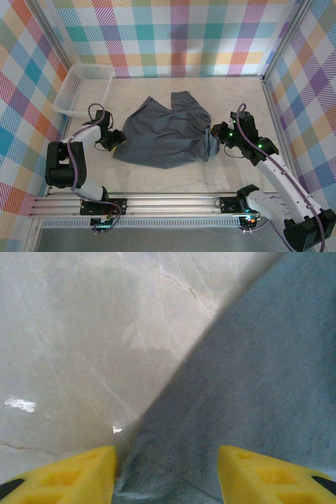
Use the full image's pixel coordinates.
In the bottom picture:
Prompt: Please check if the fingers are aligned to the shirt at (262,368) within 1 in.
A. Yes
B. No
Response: B.

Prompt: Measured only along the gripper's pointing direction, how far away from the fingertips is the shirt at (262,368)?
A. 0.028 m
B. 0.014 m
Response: A.

